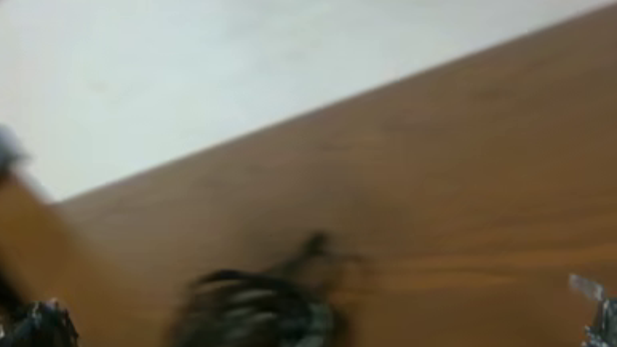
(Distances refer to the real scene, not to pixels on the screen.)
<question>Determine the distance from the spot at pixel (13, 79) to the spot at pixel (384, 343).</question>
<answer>78.2 centimetres.</answer>
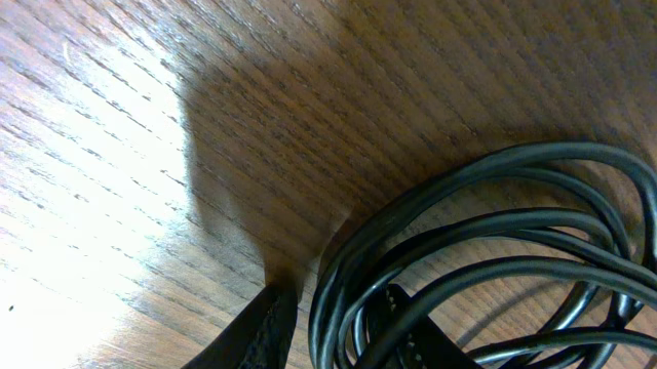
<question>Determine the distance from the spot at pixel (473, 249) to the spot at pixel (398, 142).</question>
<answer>4.0 centimetres.</answer>
